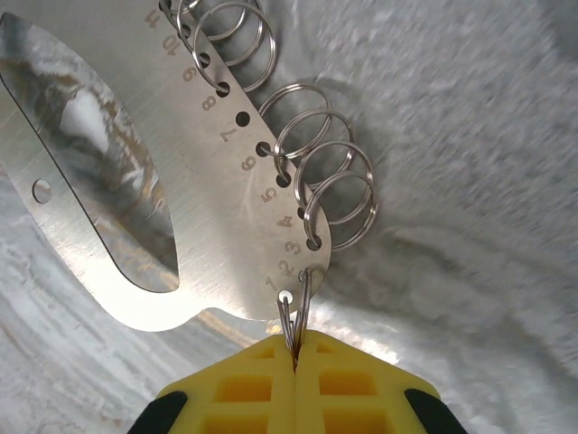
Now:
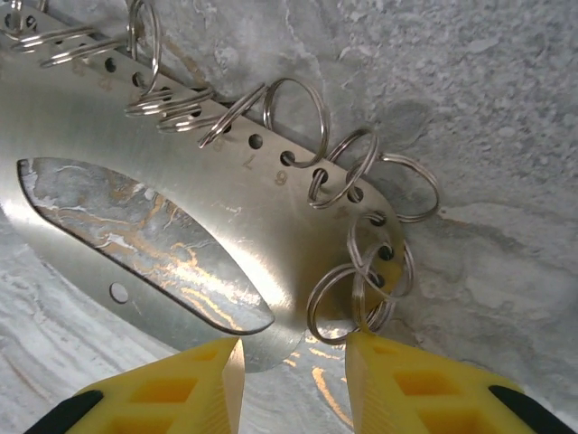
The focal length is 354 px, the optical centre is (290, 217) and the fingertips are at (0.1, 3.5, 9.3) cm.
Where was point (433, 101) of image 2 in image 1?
[395, 130]
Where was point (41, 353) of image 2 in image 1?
[30, 317]
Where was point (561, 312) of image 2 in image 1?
[489, 328]
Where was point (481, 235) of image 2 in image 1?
[427, 255]
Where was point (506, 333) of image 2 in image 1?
[439, 343]
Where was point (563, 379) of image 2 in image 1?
[485, 387]
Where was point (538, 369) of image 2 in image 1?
[466, 377]
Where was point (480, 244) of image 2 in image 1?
[425, 262]
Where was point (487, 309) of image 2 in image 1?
[424, 320]
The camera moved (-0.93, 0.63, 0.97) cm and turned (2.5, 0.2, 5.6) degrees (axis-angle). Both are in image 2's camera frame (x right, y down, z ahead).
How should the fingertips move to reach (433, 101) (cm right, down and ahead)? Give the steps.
Match in image 1: (395, 130)
Lens distortion: small
Without the rotation = (395, 130) rotated by (-2.5, -0.2, -5.6) degrees = (384, 137)
Shift in x = 384 − 433 = -49 px
Pixels from centre = 384 − 290 = 94 px
Depth = (focal length × move right − pixels from centre × move ahead) / shift = (354 × (-0.93) − 94 × 0.97) / (-49) = (-329.22 − 91.18) / (-49) = -420.4 / (-49) = 8.6 cm
Right of the camera = (x − centre x) × depth / focal length = (433 − 290) × 8.6 / 354 = 3.5 cm
Down from the camera = (y − centre y) × depth / focal length = (101 − 217) × 8.6 / 354 = -2.8 cm
Offset = (right, down, depth) − fingertips = (3.5, -2.8, 8.6) − (0.1, 3.5, 9.3) = (3.4, -6.3, -0.7) cm
Between the fingers? no
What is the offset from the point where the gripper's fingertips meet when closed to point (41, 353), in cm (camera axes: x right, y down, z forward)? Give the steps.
Match in image 1: (30, 317)
Lens distortion: small
Without the rotation = (30, 317) rotated by (-2.5, -0.2, -5.6) degrees = (36, 360)
Shift in y = 360 − 353 = 7 px, too small to triangulate
Estimated depth ≈ 14.2 cm
Right of the camera = (x − centre x) × depth / focal length = (41 − 290) × 14.2 / 354 = -10.0 cm
Down from the camera = (y − centre y) × depth / focal length = (353 − 217) × 14.2 / 354 = 5.5 cm
Offset = (right, down, depth) − fingertips = (-10.0, 5.5, 14.2) − (0.1, 3.5, 9.3) = (-10.1, 2.0, 4.9) cm
Between the fingers? no
